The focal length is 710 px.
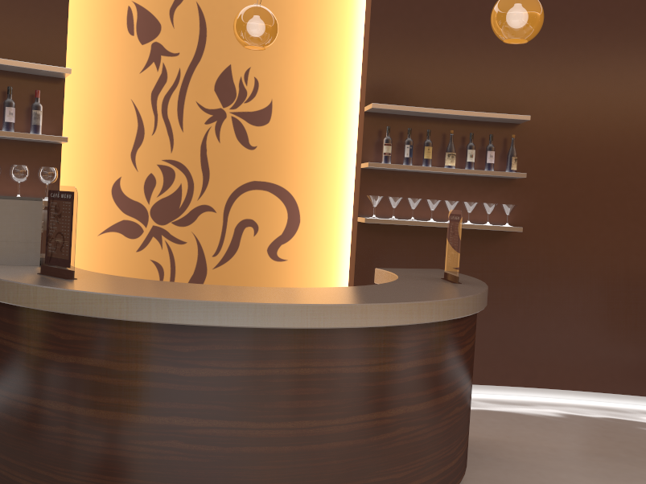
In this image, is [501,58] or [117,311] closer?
[117,311]

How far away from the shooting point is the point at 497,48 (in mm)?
5656

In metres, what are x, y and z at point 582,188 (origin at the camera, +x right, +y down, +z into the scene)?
(2.10, -0.43, 5.70)

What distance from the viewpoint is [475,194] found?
5.72 metres

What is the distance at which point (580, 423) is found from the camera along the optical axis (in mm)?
5239

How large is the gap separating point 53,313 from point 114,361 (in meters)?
0.35

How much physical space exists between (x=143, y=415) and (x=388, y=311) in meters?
1.08

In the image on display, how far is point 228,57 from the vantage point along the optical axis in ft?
19.6

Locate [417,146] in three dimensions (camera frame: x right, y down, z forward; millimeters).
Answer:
(758, -761, 5657)

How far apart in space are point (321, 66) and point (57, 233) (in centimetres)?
351

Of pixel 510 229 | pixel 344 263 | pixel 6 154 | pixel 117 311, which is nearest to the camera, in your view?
pixel 117 311

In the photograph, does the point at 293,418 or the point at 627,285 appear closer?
the point at 293,418

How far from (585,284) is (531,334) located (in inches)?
23.4

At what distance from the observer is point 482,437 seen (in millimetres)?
4788

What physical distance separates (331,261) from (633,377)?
2.68m

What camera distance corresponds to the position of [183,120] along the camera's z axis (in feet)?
19.4

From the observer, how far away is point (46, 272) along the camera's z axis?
131 inches

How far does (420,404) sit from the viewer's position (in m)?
3.29

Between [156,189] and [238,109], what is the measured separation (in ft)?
3.14

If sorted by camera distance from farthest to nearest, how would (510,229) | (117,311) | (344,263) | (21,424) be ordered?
(344,263)
(510,229)
(21,424)
(117,311)

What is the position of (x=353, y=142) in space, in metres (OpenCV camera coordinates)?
(0.27, -0.89, 6.37)

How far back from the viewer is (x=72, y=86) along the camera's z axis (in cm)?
563

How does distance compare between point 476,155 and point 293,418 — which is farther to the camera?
point 476,155
